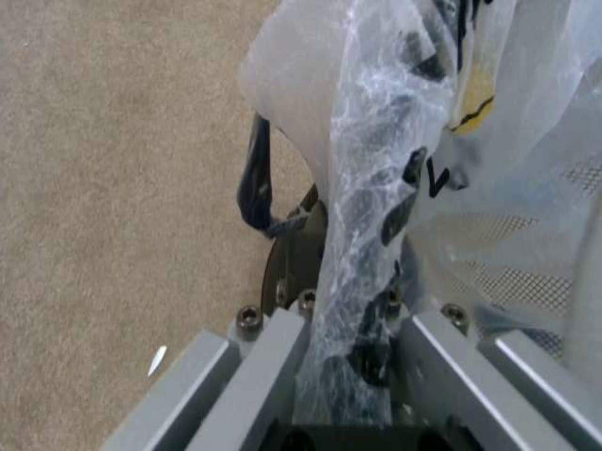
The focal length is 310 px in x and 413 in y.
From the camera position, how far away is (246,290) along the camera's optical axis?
1.305 ft

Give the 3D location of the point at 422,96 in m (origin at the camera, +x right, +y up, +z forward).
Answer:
(0.032, 0.026, 0.082)

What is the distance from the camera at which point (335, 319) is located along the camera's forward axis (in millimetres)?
88

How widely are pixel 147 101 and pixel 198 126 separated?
0.07m

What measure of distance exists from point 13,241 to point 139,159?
0.15 m

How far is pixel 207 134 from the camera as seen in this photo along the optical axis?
42.8 cm

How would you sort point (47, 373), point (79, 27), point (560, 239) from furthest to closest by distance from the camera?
1. point (79, 27)
2. point (47, 373)
3. point (560, 239)

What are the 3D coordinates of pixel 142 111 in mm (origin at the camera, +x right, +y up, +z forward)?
(-214, 117, 406)

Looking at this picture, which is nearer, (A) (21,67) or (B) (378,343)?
(B) (378,343)

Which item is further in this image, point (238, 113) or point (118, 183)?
point (238, 113)

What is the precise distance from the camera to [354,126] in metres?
0.08

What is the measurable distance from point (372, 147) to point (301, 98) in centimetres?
4.5

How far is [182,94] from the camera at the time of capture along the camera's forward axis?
1.410 ft

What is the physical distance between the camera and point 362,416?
0.09 metres

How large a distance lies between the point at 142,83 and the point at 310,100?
0.39 m

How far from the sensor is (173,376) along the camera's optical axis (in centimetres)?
7.3

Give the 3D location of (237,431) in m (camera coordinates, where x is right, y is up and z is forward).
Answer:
(-0.013, -0.031, 0.062)

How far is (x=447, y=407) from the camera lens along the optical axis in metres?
0.08

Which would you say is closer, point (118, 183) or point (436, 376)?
point (436, 376)

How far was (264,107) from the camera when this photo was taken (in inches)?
5.45

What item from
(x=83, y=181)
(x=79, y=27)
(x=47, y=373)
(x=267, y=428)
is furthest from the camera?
(x=79, y=27)

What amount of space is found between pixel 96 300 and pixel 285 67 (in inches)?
13.08

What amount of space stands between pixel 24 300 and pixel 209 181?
221mm
